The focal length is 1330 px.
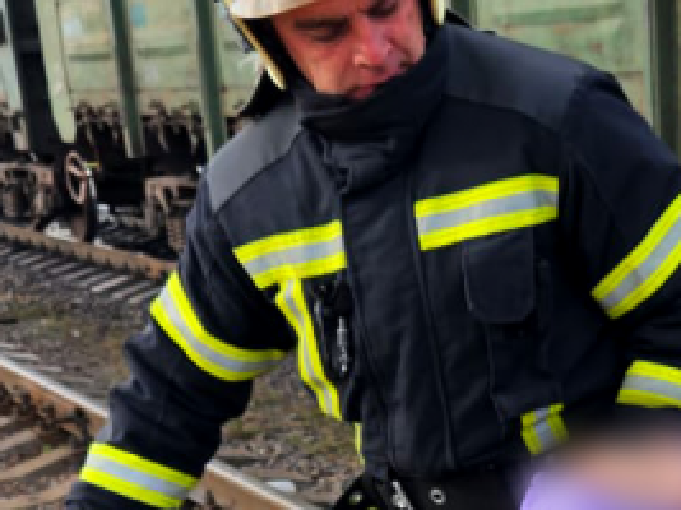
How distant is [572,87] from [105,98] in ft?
35.5

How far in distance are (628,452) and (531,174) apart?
48cm

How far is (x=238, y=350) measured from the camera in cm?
243

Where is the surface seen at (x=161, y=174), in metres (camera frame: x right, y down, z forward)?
(-1.64, -0.75, 13.21)

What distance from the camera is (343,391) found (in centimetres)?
225

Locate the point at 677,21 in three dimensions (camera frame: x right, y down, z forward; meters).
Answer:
(1.63, -1.14, 6.34)

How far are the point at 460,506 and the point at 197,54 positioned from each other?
8455 mm

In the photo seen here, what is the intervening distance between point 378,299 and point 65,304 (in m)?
9.22

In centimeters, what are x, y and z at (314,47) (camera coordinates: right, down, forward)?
(-3, -32, 215)

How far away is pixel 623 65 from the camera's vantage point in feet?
21.9

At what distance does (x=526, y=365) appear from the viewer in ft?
6.98

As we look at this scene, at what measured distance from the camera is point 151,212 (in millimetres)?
12461

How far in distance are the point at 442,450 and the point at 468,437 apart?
0.05m

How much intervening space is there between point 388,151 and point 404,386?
1.23 feet

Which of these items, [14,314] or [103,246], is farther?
[103,246]

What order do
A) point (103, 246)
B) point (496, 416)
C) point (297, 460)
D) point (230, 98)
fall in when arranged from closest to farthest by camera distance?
point (496, 416) → point (297, 460) → point (230, 98) → point (103, 246)

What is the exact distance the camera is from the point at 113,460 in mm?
2423

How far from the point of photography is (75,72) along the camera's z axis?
13266 mm

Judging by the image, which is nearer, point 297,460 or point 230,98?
point 297,460

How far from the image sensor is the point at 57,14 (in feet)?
43.9

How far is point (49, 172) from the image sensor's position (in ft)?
49.8

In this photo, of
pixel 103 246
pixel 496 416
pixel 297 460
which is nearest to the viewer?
pixel 496 416

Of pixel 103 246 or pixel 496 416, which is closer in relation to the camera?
pixel 496 416
